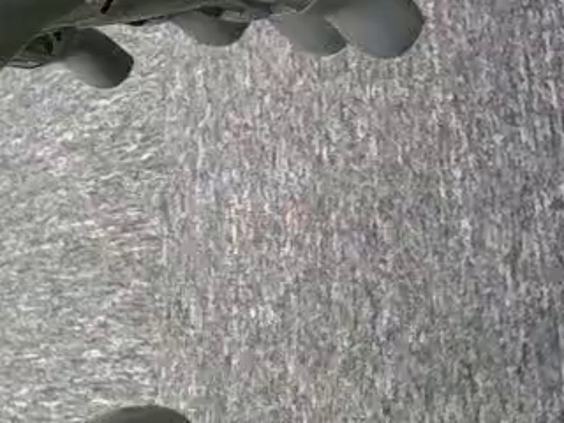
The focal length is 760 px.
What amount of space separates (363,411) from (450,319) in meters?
0.11

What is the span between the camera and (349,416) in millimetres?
656

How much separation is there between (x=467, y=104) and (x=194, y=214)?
0.998 ft

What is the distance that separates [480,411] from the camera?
0.59 m

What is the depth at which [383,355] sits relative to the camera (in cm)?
65.0

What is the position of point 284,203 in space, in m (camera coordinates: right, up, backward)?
(0.001, 0.007, -0.738)

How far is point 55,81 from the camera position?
97.8 cm

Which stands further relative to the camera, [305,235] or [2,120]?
[2,120]

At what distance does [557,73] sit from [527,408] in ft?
0.85

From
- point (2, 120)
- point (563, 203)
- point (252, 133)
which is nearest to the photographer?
point (563, 203)

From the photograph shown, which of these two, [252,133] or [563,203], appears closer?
[563,203]

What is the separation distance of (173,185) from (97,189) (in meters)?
0.12

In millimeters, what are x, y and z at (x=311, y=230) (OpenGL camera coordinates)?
(25, -18, -714)

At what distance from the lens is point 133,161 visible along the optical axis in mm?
869

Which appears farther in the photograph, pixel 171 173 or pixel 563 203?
pixel 171 173

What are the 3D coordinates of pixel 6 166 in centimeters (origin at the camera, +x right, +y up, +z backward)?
(-37.8, 6.1, -100.7)

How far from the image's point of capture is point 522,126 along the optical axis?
621mm

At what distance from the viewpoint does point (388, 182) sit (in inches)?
26.73

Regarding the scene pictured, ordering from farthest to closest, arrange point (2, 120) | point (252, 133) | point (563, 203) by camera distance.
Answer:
point (2, 120) → point (252, 133) → point (563, 203)

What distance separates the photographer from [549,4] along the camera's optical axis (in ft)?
2.06

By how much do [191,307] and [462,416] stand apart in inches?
11.93

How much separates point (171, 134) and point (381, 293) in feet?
1.04

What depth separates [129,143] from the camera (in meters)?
0.88
